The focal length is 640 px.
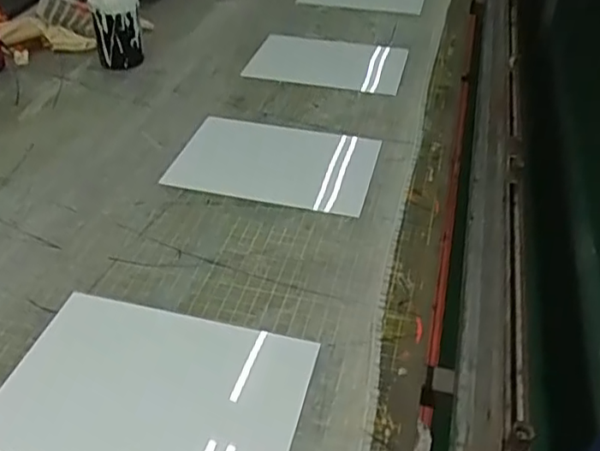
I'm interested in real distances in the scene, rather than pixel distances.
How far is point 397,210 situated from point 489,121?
7.81 inches

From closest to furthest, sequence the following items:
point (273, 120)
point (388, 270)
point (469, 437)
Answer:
point (469, 437) < point (388, 270) < point (273, 120)

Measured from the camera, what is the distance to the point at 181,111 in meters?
1.194

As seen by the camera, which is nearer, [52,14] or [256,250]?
[256,250]

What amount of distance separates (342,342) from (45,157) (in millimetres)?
621

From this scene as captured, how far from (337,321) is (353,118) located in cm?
45.7

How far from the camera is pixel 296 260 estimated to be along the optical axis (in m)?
0.938

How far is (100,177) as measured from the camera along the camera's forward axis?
3.417 feet

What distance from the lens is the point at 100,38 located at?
51.56 inches

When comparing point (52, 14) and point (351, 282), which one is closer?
point (351, 282)

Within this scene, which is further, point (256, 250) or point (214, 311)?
point (256, 250)

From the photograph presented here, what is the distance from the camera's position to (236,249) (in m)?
0.952

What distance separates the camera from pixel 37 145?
112.7 cm

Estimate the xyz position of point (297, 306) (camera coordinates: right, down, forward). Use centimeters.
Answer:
(-0.4, 11.0, 86.4)

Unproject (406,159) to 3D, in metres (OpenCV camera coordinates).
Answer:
(0.180, -0.112, 1.095)

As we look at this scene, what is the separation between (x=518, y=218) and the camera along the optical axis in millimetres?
1029

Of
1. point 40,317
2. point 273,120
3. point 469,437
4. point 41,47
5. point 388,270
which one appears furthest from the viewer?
point 41,47

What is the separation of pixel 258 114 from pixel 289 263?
406 mm

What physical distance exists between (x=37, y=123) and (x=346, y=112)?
57.8 centimetres

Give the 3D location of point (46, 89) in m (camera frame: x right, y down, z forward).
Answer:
(-0.515, -0.277, 1.286)

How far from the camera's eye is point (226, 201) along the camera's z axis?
3.347 feet

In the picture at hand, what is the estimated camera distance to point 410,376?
79.5 centimetres

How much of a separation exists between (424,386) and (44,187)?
0.660 m
